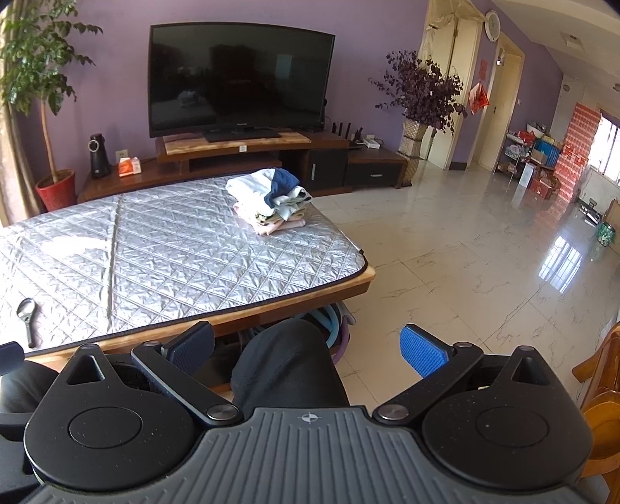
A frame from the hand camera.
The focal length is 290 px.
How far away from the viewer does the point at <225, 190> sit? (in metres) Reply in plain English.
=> Seen from the camera, the point at <225, 190> lies at a depth of 0.984 m.
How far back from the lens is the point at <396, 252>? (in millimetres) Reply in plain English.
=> The point at <396, 252> has a depth from the camera of 1541 mm.
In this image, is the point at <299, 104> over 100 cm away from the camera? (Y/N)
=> Y
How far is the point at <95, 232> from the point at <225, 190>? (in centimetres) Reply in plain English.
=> The segment joining the point at <95, 232> and the point at <225, 190> has a length of 47.7 cm.
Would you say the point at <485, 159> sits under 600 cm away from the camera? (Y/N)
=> Y
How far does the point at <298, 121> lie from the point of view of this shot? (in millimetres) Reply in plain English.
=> Looking through the camera, the point at <298, 121> is about 1707 mm away.
